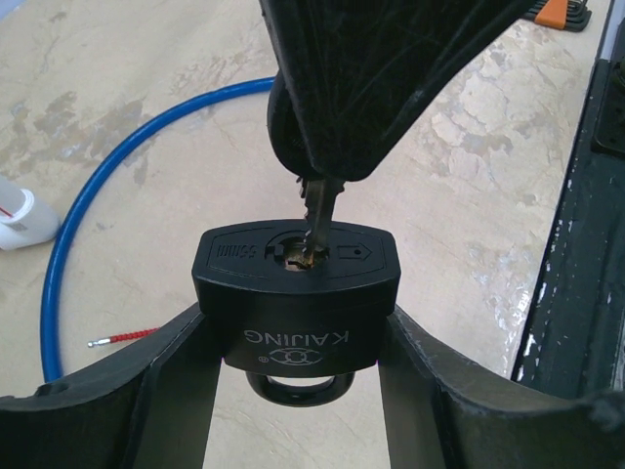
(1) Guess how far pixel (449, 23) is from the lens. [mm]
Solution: 63 millimetres
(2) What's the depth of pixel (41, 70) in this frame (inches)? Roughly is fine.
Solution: 20 inches
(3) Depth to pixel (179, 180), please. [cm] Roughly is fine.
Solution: 41 centimetres
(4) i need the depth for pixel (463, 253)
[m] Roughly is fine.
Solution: 0.35 metres
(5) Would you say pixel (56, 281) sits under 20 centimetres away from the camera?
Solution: no
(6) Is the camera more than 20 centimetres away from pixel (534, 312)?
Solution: yes
